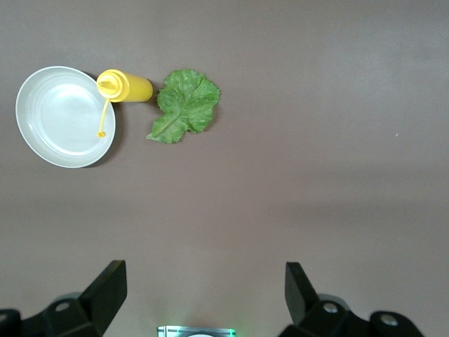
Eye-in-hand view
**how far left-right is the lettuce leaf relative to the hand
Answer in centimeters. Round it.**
left: 6 cm

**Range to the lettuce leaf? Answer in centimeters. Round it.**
about 53 cm

